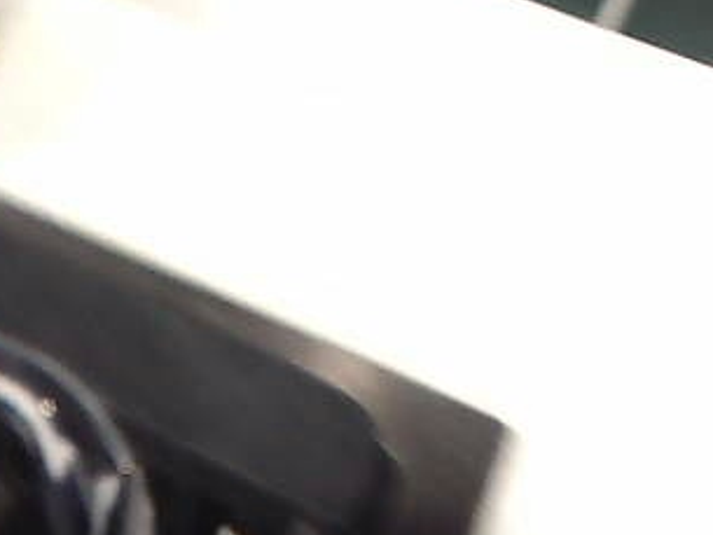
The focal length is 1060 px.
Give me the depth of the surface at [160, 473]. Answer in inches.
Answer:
That's 11.3 in.
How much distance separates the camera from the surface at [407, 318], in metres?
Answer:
It's 0.326 m away.
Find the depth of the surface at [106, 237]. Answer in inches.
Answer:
12.6 in or so.
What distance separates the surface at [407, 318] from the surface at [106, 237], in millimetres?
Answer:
Roughly 95 mm.
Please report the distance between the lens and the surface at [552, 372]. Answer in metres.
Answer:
About 0.325 m from the camera.
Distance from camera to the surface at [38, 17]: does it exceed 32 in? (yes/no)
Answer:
No
